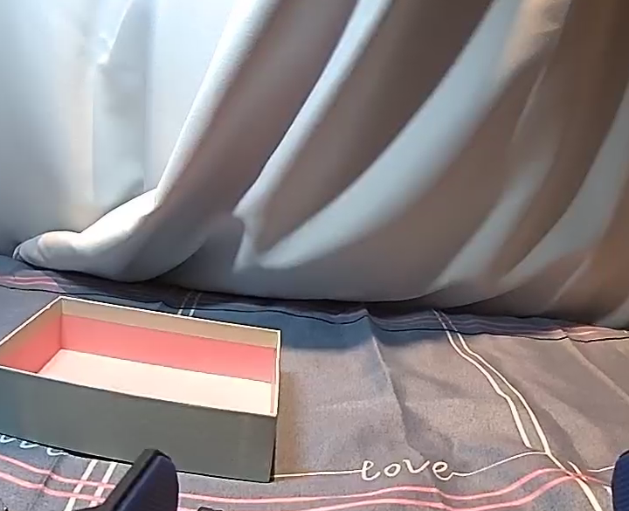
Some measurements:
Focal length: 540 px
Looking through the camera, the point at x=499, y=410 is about 41.2 cm away.
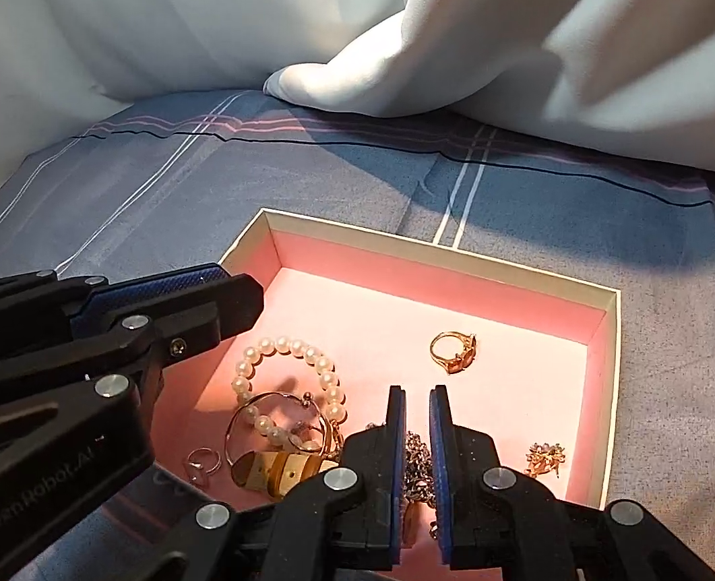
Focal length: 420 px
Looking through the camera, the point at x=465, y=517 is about 7.0 cm away.
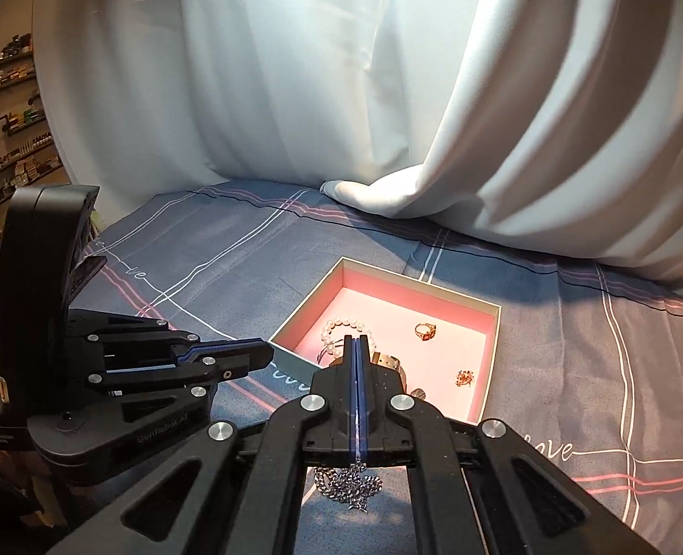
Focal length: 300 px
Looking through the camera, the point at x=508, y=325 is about 31.9 cm away.
